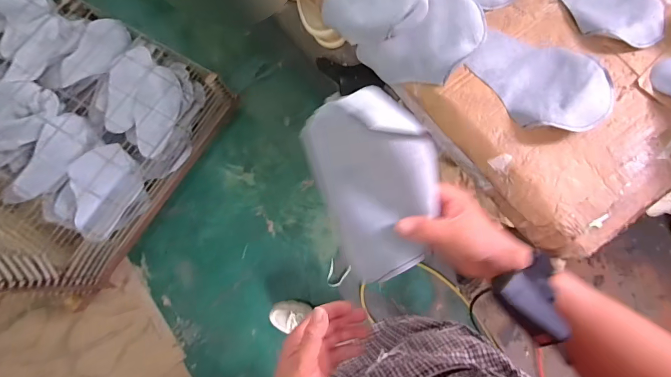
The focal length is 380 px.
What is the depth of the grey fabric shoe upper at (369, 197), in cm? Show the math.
Endpoints: (334, 96), (400, 274)
Actual size: about 18.5 cm
Size in the image = sqrt((400 - 334)^2 + (274 - 96)^2) = 190 px
Depth = focal length * actual size / size in the image = 380 * 18.5 / 190 = 37.0 cm
